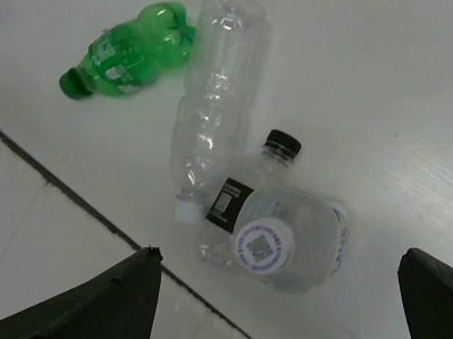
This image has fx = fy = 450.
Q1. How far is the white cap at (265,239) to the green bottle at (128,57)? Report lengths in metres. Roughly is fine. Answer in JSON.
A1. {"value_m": 0.28}

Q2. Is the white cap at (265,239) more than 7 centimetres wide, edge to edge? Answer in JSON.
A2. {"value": false}

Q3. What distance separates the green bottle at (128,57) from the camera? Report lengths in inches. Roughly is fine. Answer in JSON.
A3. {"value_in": 17}

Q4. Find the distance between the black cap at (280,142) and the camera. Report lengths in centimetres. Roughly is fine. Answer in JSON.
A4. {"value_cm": 40}

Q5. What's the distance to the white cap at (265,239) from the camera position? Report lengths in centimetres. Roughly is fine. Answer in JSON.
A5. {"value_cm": 23}

